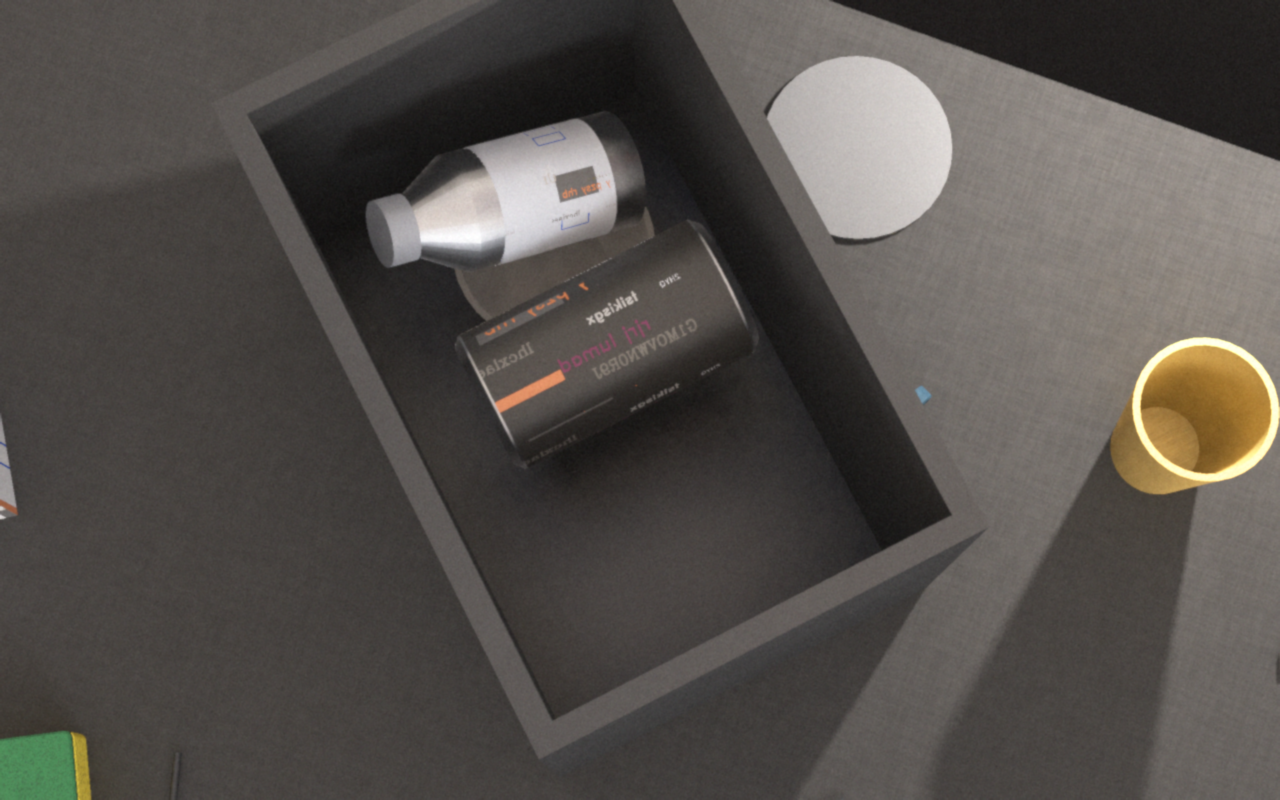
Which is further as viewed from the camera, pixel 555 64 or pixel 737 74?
pixel 555 64

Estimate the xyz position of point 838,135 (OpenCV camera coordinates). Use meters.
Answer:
(0.100, -0.133, 1.195)

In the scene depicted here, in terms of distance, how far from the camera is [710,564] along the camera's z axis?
45.48 inches

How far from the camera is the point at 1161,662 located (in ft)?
3.768

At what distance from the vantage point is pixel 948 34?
152.6 cm

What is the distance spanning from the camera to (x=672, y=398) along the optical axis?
46.10 inches

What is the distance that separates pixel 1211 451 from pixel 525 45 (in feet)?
1.260

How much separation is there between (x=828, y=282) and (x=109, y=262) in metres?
0.413

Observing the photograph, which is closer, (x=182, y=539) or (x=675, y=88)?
(x=675, y=88)

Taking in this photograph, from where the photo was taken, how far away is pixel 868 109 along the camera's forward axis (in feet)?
3.928

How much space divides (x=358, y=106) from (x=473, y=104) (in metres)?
0.085

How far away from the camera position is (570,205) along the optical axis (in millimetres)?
1045

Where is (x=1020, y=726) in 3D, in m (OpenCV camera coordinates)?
(0.183, 0.157, 1.143)

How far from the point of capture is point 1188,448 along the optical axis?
1164 millimetres

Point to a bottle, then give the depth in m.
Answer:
[514, 197], 1.032 m

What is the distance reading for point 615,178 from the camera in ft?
3.452

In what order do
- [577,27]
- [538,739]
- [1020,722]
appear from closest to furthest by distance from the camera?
[538,739], [577,27], [1020,722]

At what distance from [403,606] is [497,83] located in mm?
260
